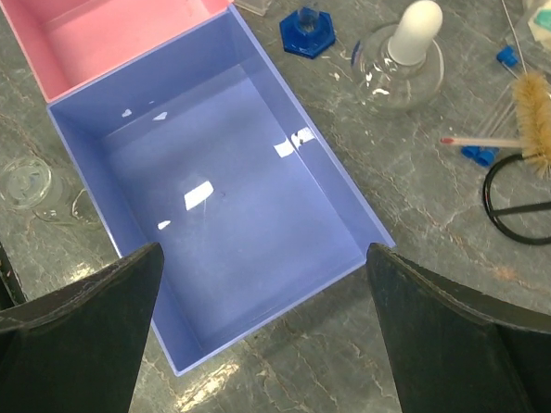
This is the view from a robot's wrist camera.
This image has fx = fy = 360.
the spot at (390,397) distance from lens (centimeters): 29
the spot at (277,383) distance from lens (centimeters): 29
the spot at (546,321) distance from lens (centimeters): 7
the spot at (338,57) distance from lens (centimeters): 35
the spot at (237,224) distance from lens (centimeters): 32
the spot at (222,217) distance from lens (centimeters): 32
